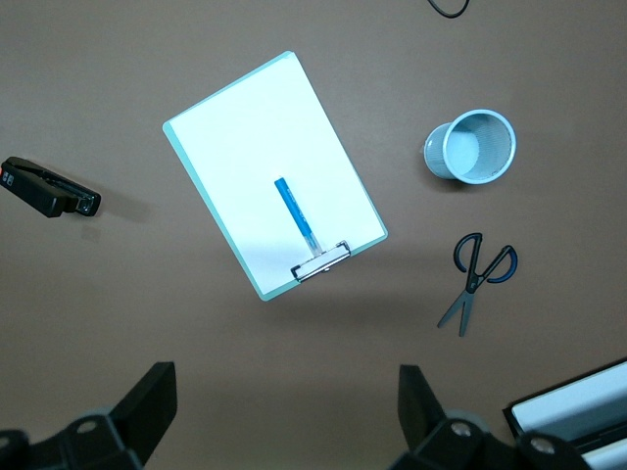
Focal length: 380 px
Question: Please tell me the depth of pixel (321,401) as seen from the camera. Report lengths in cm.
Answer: 61.4 cm

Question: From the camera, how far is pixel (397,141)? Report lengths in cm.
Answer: 55.5 cm

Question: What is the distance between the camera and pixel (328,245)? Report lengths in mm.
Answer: 576 mm

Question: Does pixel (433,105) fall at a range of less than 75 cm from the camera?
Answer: yes

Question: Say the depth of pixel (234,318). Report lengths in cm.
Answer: 59.9 cm

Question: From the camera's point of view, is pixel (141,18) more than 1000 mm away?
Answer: no

